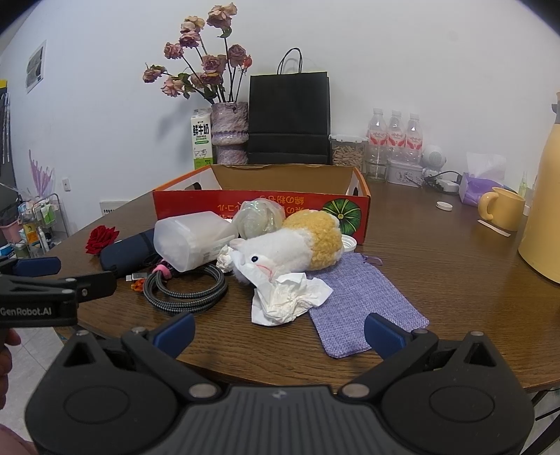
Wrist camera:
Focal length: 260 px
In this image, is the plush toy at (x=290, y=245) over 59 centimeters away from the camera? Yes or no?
No
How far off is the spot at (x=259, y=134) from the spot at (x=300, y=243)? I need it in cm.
About 65.0 centimeters
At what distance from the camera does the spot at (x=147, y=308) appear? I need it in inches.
About 9.8 inches
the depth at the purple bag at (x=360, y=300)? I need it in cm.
About 24.8 centimeters
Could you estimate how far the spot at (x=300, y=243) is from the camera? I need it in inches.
About 10.2 inches
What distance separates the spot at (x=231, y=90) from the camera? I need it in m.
About 0.714 meters
